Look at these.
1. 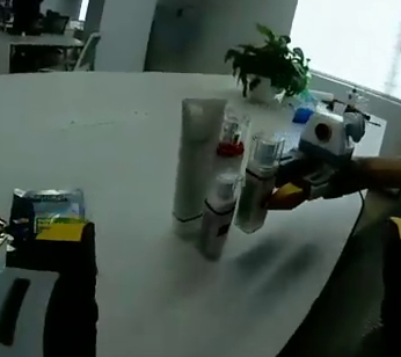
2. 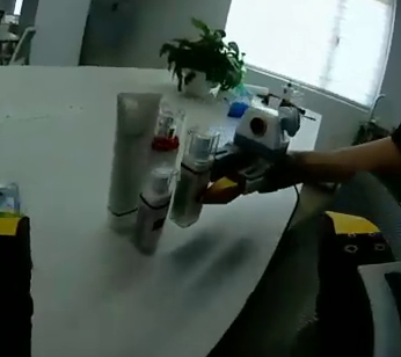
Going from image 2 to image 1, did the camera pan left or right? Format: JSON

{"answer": "left"}

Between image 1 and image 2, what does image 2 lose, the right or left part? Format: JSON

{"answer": "left"}

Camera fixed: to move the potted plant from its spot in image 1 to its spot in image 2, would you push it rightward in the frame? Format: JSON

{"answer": "no"}

